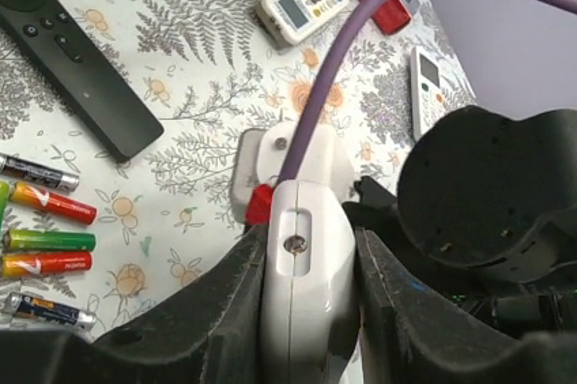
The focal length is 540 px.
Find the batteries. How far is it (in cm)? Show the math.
Location: (52, 241)
Edges: (3, 240), (95, 240)
Apparent span = 95 - 3 = 92 px
Real span ≈ 4.4 cm
Distance from the camera = focal length * real span / apparent span = 540 * 4.4 / 92 = 25.8 cm
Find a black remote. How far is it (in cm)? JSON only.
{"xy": [52, 46], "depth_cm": 30.6}
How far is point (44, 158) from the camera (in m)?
0.29
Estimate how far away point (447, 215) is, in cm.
18.8
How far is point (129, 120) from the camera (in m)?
0.33
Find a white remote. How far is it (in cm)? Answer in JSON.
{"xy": [427, 94], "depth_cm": 61.2}
